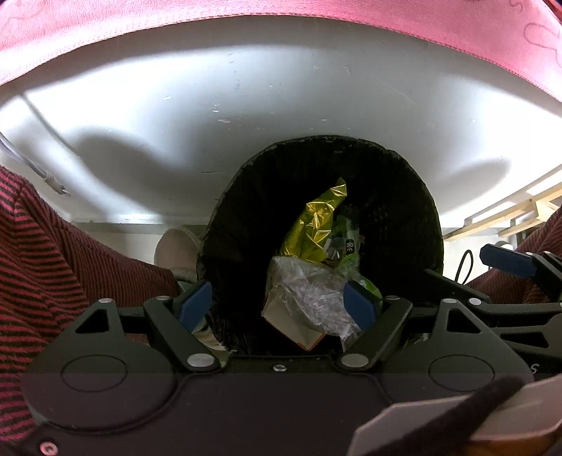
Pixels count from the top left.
> Give the range difference of the surface at [457, 118] relative to the surface at [290, 45].
About 62 millimetres.
> Estimate depth: the surface at [324, 280].
About 302 millimetres.
> Of the two, the surface at [170, 96] and the surface at [283, 273], which is closest to the camera?
The surface at [170, 96].
> Depth ordering question: the surface at [77, 212] in front of the surface at [474, 123] relative to the camera? (yes/no)
No.
> Straight-line distance, the surface at [324, 280] to the surface at [77, 212]?
About 607 millimetres.
